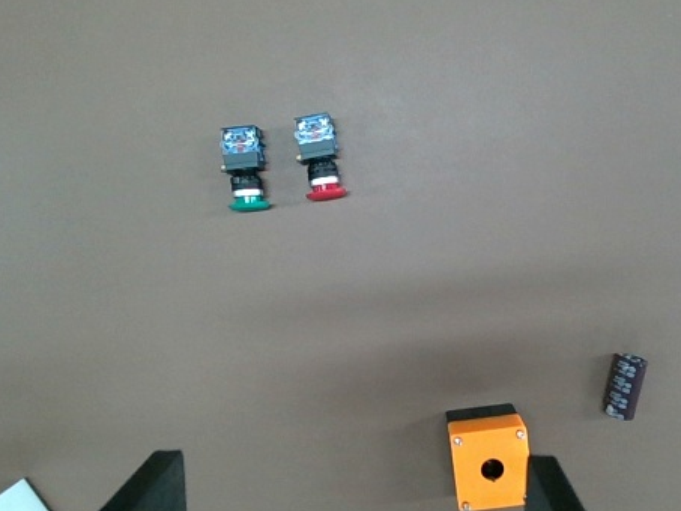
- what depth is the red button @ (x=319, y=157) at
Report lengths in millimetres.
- 554 millimeters
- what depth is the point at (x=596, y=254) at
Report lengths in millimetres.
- 563 millimeters
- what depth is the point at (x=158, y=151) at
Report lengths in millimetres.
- 595 millimeters
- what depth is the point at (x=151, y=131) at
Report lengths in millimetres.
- 594 millimeters
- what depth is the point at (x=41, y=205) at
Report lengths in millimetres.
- 612 millimeters
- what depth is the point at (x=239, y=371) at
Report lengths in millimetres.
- 610 millimeters
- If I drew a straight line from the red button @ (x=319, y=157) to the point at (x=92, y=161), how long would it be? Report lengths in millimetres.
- 231 millimeters
